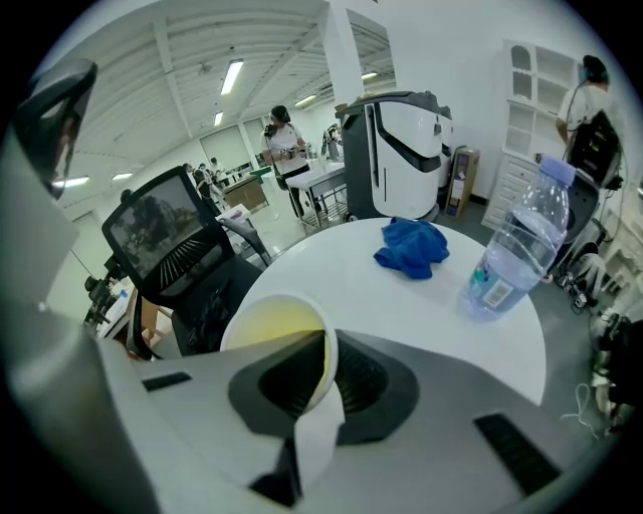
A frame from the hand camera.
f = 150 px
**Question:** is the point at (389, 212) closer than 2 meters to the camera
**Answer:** yes

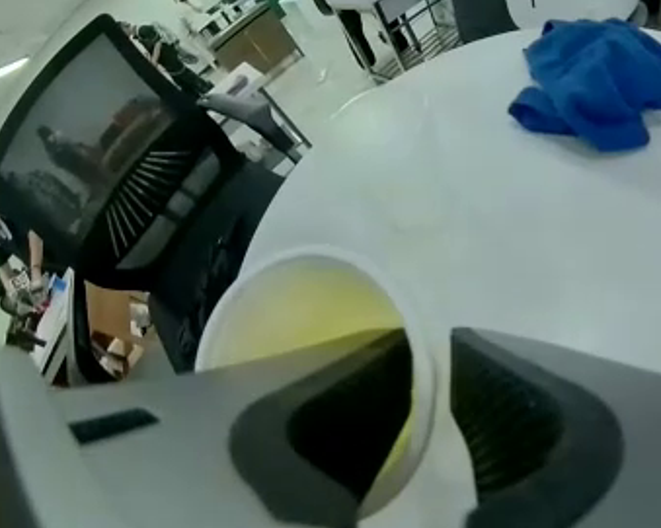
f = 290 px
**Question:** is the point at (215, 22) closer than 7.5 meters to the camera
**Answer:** yes

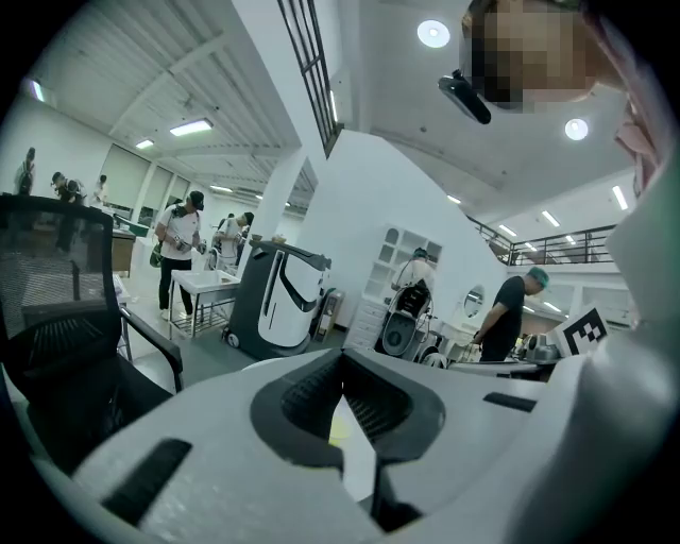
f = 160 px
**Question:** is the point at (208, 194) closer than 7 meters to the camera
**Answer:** yes

